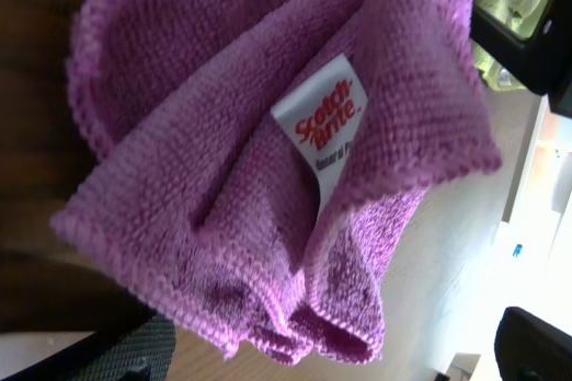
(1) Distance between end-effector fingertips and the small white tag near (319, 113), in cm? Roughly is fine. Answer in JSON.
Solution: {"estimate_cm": 5}
